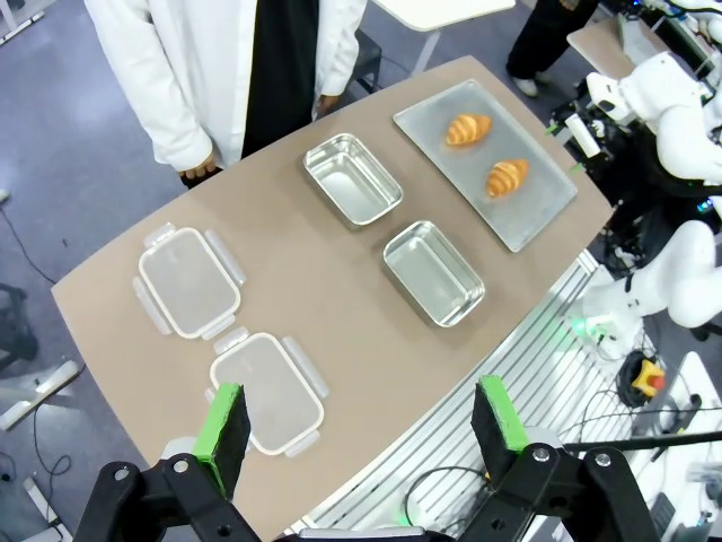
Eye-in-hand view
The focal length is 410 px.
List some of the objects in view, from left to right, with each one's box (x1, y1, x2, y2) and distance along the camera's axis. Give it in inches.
- clear plastic lid: [139, 228, 240, 339]; 26.6 in
- clear plastic lid: [210, 333, 324, 455]; 25.5 in
- metal tray: [303, 133, 403, 229]; 31.8 in
- metal tray: [384, 220, 485, 327]; 30.7 in
- metal tray: [394, 80, 576, 252]; 34.3 in
- croissant: [446, 114, 492, 146]; 34.2 in
- croissant: [486, 159, 530, 198]; 33.4 in
- white table: [631, 352, 722, 541]; 32.8 in
- red emergency stop button: [648, 375, 666, 391]; 35.4 in

